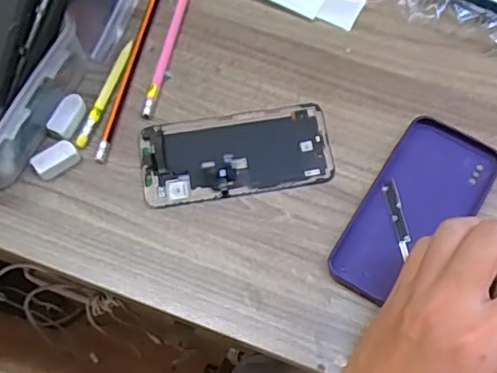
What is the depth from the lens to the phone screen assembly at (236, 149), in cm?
40.9
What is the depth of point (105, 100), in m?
0.422
